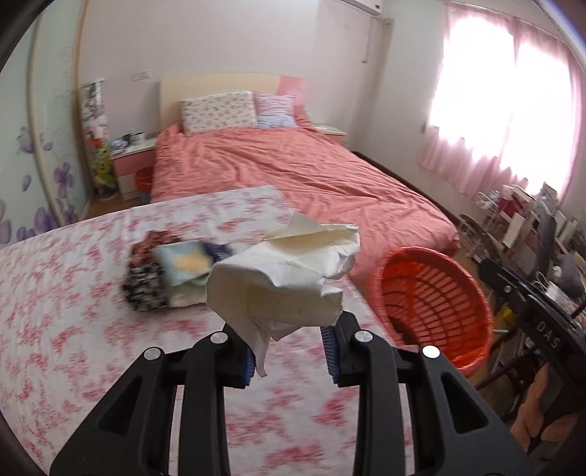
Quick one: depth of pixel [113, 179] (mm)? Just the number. 1565
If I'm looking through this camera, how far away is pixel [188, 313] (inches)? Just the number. 9.7
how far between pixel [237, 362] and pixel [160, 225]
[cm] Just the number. 37.2
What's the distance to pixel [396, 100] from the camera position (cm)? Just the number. 226.5
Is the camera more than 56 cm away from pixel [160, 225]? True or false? false
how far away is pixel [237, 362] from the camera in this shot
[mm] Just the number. 69
